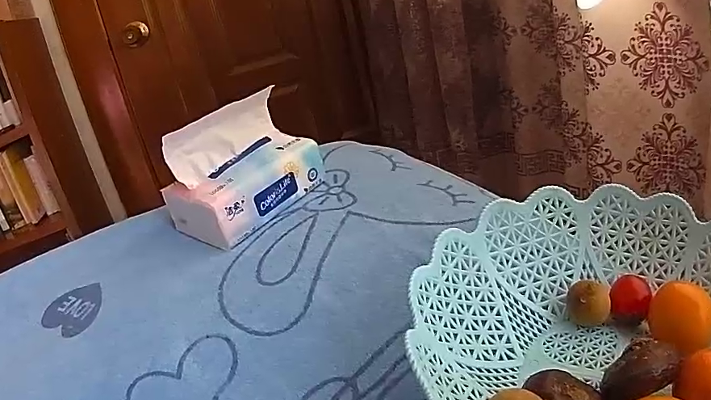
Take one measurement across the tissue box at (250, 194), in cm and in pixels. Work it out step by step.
Physical size ≈ 6.4 cm
Endpoints: (232, 158), (264, 222)
Apparent size = √((264 − 232)² + (222 − 158)²) = 72 px
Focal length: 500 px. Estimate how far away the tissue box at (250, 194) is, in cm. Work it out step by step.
Distance = focal length × physical size / apparent size = 500 × 6.4 / 72 = 44.4 cm
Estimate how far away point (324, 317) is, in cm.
31.1
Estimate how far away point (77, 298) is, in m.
0.407
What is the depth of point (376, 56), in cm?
107.1
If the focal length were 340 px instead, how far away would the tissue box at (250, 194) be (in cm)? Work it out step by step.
Distance = focal length × physical size / apparent size = 340 × 6.4 / 72 = 30.2 cm
